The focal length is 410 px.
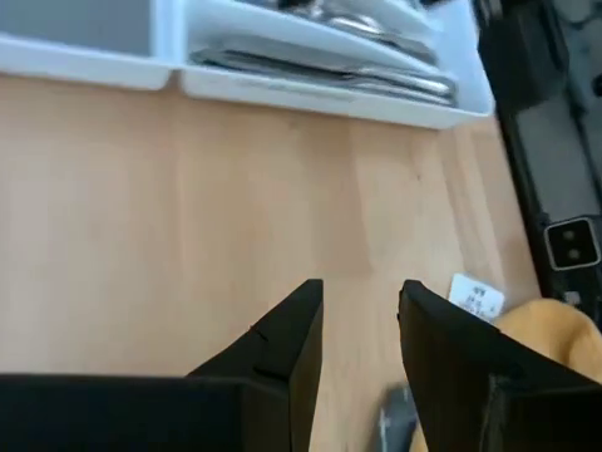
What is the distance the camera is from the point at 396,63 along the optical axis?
347 millimetres

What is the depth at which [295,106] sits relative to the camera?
12.40 inches

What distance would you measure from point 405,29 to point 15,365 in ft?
1.30

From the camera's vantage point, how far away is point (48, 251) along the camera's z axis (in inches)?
9.14

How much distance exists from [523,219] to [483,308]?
121 mm

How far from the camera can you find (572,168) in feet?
5.79

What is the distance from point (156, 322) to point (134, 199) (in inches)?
3.07

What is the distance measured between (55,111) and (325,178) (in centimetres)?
18.6

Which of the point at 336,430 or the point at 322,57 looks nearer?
the point at 336,430

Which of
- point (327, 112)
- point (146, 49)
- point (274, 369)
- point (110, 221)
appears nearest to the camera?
point (274, 369)

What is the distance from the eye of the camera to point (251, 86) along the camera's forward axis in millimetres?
278

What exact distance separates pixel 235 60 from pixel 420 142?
0.589ft

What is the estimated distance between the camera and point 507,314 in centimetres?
33.0

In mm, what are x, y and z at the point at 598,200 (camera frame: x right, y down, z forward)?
(1340, -116, 1774)

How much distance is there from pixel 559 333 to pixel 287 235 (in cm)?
23.4

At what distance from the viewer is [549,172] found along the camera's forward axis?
1.69 metres

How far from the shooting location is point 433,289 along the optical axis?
12.92 inches

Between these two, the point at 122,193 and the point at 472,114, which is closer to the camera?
the point at 122,193

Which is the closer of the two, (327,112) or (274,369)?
(274,369)

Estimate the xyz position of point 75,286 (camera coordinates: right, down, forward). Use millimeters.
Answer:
(-128, 35, 232)

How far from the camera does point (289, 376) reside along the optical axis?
61 mm

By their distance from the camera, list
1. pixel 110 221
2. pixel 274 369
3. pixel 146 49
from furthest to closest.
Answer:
pixel 146 49
pixel 110 221
pixel 274 369

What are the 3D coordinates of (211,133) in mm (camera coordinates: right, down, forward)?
(-64, -65, 291)
